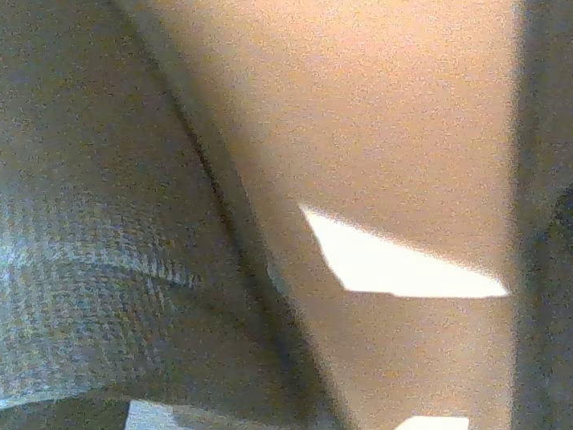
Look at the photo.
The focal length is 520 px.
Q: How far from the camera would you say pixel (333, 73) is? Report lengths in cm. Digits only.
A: 14.2
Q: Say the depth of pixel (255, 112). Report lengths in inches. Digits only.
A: 5.8
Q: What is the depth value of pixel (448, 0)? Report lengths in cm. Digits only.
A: 13.4
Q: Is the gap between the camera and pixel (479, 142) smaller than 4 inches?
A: no
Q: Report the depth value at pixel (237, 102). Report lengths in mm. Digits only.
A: 148
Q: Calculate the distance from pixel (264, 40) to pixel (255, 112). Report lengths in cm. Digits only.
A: 2.0
